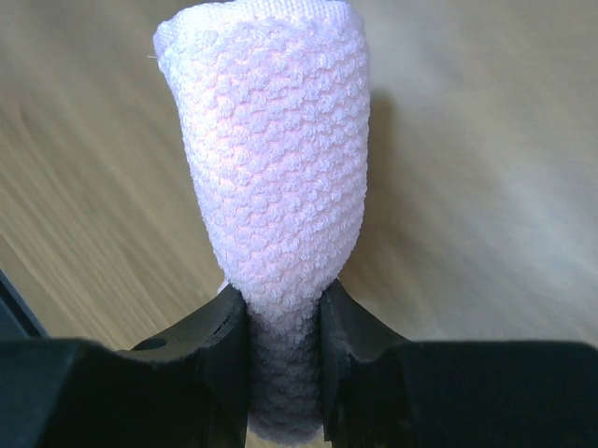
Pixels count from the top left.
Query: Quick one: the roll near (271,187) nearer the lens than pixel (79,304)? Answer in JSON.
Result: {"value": true}
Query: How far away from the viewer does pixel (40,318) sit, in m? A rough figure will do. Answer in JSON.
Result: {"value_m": 0.27}
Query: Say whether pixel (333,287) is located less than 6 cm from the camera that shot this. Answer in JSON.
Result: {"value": false}
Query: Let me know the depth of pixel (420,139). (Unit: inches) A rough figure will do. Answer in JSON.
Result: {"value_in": 7}
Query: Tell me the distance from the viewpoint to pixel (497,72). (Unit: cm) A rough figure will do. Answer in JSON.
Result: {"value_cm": 15}
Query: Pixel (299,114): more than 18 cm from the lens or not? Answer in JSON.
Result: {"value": false}
